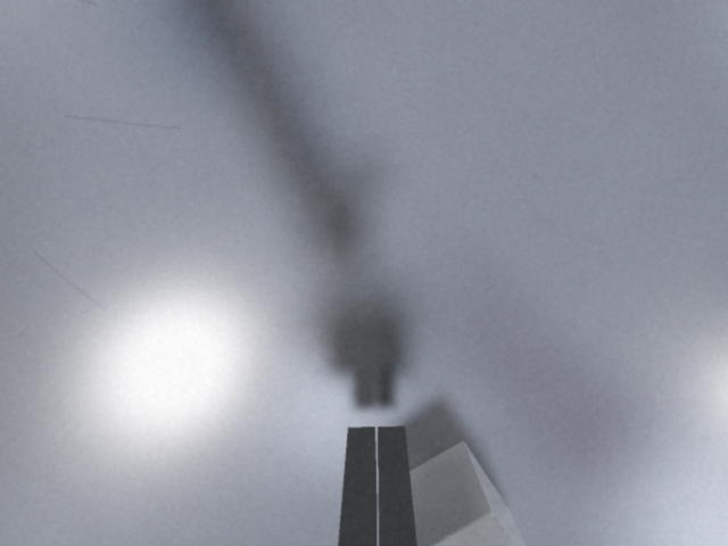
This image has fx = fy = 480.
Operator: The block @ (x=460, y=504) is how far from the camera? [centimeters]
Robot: 13.2 centimeters.
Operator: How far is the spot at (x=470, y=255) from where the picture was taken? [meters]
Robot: 0.144 meters.
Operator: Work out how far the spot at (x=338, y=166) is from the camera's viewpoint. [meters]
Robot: 0.138 meters.
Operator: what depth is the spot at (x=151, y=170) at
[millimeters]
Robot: 138 millimeters.
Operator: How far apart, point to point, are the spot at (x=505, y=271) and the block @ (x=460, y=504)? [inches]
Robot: 2.7 inches.
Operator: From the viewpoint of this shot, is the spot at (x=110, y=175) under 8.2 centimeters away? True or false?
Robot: False.
